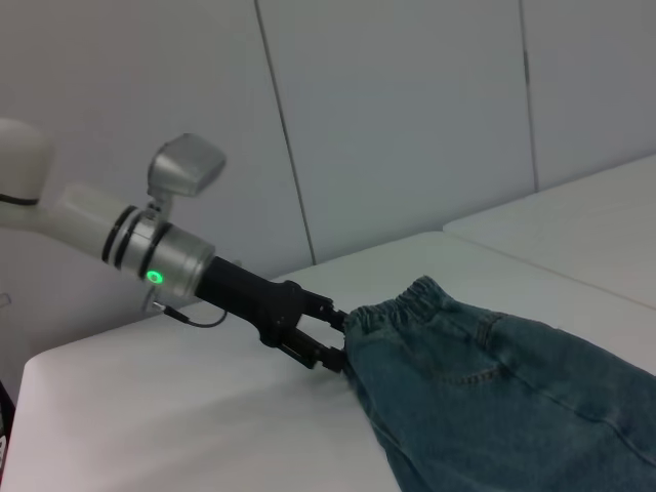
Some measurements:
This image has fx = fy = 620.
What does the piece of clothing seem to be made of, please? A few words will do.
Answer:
Blue denim fabric
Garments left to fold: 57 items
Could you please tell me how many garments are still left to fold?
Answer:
There are 57 items left to fold.
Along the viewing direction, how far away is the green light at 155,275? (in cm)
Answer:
~49.5 centimeters
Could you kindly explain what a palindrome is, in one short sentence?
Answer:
A palindrome is a word or phrase that reads the same forwards and backwards.
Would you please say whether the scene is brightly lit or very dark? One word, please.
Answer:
Bright
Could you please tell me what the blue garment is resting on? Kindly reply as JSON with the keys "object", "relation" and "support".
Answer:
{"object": "blue garment", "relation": "on", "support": "white table"}
